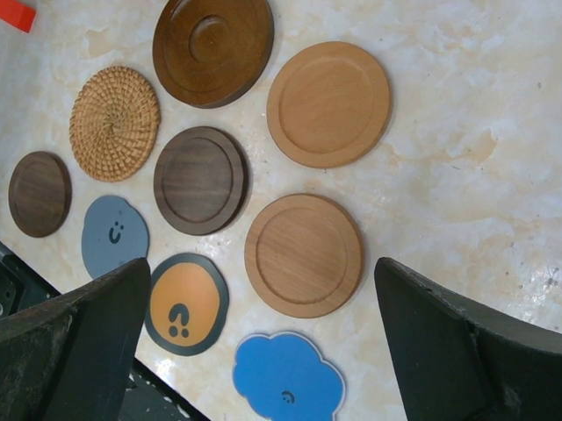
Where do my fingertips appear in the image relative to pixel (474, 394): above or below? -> above
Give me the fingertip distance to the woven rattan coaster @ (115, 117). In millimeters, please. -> 267 mm
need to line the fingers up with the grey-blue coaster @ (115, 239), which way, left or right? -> left
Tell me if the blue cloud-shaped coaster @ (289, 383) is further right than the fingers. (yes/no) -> yes
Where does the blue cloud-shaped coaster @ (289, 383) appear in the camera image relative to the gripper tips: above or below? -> below
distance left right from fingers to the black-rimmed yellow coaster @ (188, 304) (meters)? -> 0.067 m left
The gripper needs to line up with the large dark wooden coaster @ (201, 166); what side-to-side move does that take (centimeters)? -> 5.4 cm left
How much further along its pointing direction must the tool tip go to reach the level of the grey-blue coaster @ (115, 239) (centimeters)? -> 12.8 cm
